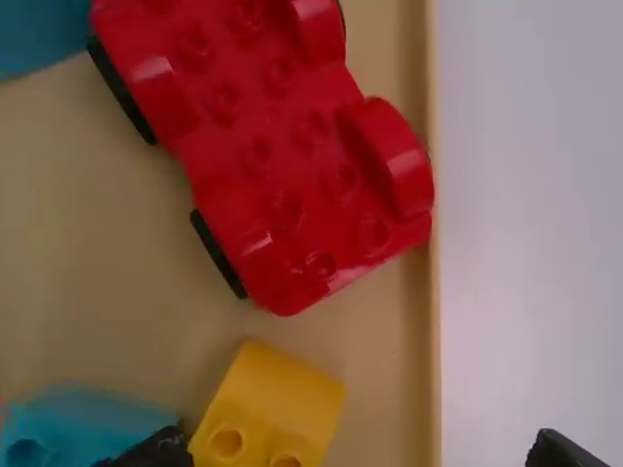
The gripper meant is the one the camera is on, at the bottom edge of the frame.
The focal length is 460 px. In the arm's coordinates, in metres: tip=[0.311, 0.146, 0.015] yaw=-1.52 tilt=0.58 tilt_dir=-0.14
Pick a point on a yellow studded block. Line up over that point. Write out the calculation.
Yellow studded block: pixel (257, 460)
Going straight down, the gripper lands at: (344, 428)
Error right in the image ≈ -0.022 m
Error up in the image ≈ -0.006 m
Image right, in the arm's axes = (cos(yaw), sin(yaw)) = (cos(-1.52), sin(-1.52)) = (0.051, -0.999)
Image up, in the arm's axes = (-sin(yaw), cos(yaw)) = (0.999, 0.051)
Move = error right · image right + error up · image up = -0.022 · (0.051, -0.999) + (-0.006) · (0.999, 0.051) = (-0.007, 0.022) m
Target = tip + move = (0.311, 0.146) + (-0.007, 0.022) = (0.304, 0.168) m
Distance to move = √((-0.007)² + 0.022²) = 0.023 m
Lined up before moving (within 0.02 m)? 0.023 ≥ 0.02, so no
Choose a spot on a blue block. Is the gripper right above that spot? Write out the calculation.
Blue block: pixel (69, 446)
Going straight down, the gripper lands at: (344, 428)
Error right in the image ≈ -0.065 m
Error up in the image ≈ -0.001 m
Image right, in the arm's axes = (cos(yaw), sin(yaw)) = (cos(-1.52), sin(-1.52)) = (0.051, -0.999)
Image up, in the arm's axes = (-sin(yaw), cos(yaw)) = (0.999, 0.051)
Move = error right · image right + error up · image up = -0.065 · (0.051, -0.999) + (-0.001) · (0.999, 0.051) = (-0.004, 0.065) m
Target = tip + move = (0.311, 0.146) + (-0.004, 0.065) = (0.307, 0.211) m
Distance to move = √((-0.004)² + 0.065²) = 0.065 m
Lined up (within 0.02 m)? 0.065 ≥ 0.02, so no
